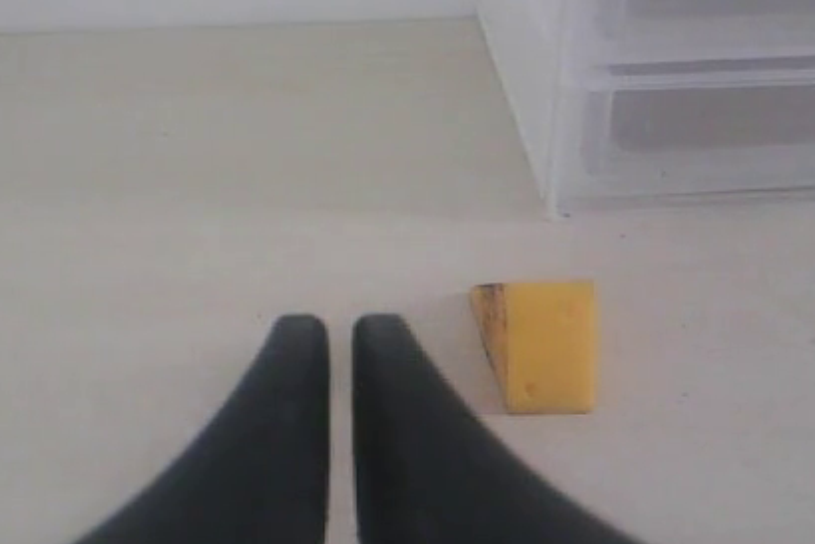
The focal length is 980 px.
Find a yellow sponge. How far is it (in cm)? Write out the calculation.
Pixel: (539, 345)
Opposite edges: (535, 283), (535, 413)
Span in pixels = 413 - 283 = 130 px
Actual span ≈ 4.9 cm
Depth = focal length * actual span / span in pixels = 980 * 4.9 / 130 = 36.9 cm
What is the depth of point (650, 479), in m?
0.34
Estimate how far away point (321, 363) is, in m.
0.10
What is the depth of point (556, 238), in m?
0.46
